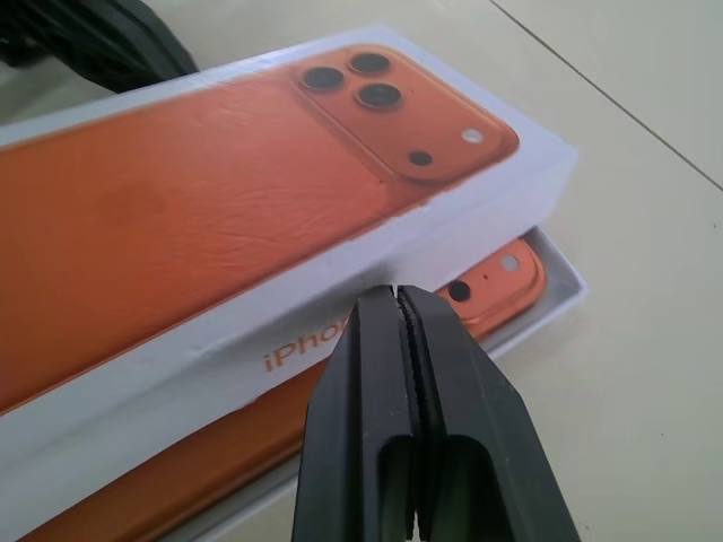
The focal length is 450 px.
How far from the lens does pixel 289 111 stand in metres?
0.129

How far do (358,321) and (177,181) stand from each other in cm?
6.0

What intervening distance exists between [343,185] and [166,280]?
46 mm

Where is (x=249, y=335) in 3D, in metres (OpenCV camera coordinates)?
(-0.021, 0.013, 0.086)

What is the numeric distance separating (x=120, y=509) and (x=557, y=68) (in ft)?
0.844

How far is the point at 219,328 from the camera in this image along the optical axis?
0.085 meters

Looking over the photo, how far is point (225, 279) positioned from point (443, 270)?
55 mm

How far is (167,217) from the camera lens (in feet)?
0.334

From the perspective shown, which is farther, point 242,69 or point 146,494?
point 242,69

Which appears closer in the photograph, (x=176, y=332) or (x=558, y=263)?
(x=176, y=332)

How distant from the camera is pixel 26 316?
0.281 ft

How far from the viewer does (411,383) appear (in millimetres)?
67

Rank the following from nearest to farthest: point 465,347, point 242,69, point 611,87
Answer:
point 465,347
point 242,69
point 611,87

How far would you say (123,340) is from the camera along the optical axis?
8.3 centimetres

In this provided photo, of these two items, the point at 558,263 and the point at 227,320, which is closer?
the point at 227,320

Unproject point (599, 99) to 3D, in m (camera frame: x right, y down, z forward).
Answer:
(0.120, -0.084, 0.218)

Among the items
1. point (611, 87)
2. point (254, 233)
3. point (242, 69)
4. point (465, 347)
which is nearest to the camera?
point (465, 347)

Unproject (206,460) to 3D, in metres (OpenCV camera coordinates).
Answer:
(-0.034, 0.043, 0.099)

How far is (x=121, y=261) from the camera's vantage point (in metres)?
0.094

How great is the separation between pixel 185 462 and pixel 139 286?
1.59 inches

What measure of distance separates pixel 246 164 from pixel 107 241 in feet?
0.123

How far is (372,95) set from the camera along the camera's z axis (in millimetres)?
135

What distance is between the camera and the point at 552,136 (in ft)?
0.407
